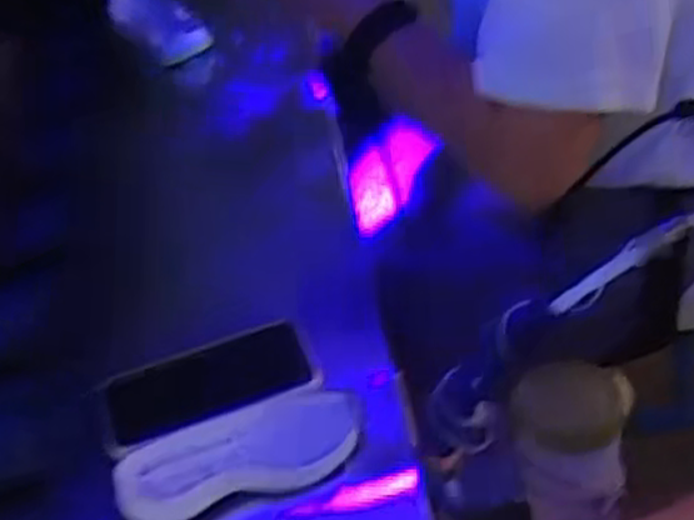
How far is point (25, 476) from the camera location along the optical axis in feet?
2.481

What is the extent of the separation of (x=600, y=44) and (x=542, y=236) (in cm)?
22.8

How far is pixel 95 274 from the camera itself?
1.053m

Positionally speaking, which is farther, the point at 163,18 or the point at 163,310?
the point at 163,18

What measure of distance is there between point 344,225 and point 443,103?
1.227ft

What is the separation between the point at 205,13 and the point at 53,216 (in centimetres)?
43.0

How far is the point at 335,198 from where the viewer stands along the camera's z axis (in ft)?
3.546

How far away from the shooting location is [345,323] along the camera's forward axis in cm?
118.4

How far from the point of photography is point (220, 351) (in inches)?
28.31

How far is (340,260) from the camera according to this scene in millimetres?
1130

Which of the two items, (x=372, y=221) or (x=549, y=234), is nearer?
(x=549, y=234)

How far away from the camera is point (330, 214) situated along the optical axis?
1.093 m

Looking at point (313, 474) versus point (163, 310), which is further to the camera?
point (163, 310)

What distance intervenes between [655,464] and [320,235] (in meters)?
0.447

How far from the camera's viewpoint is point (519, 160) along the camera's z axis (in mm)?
792

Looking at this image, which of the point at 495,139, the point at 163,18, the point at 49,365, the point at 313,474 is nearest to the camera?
the point at 313,474

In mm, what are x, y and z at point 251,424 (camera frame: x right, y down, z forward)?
(-65, 112, 648)

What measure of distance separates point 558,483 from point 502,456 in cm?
4.5

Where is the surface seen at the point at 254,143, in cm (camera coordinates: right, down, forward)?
(-10.2, -12.8, 103.5)

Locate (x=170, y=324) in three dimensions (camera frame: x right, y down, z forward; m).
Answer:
(-0.205, 0.075, 1.105)

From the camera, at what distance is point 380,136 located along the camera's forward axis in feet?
3.358

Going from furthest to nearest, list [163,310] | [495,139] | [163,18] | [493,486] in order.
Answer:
[163,18], [163,310], [495,139], [493,486]

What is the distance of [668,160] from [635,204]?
0.051 meters
